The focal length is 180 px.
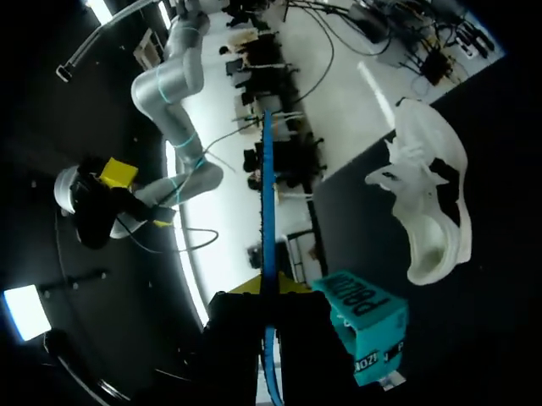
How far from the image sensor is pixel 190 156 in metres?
0.55

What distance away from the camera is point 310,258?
3183 mm

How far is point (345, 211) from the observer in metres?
0.61

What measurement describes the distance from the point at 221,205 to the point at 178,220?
840mm

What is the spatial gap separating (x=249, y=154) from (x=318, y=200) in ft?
5.01

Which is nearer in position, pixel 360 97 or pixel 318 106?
pixel 360 97

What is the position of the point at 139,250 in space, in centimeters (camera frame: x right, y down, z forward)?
(-231.6, 75.7, 244.6)

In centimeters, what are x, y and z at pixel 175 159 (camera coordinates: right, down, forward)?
(-191.2, -96.4, 312.2)

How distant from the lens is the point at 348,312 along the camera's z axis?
1.214 ft

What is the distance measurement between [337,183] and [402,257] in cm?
37.2

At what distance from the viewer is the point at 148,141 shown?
2.80 metres

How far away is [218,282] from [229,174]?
6.731 feet

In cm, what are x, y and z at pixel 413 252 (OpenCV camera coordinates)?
(21.4, 6.8, 20.0)

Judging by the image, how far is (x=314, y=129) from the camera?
2458mm

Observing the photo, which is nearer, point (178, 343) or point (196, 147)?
point (196, 147)

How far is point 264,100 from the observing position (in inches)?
131.42

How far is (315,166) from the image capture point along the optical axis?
2.68m

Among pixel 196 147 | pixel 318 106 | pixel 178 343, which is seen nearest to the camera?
pixel 196 147

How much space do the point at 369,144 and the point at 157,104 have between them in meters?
1.59

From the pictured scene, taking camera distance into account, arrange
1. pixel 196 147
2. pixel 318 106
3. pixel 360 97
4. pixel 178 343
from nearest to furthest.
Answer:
pixel 196 147, pixel 360 97, pixel 318 106, pixel 178 343

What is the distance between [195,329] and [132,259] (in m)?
1.82

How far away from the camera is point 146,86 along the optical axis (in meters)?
0.27
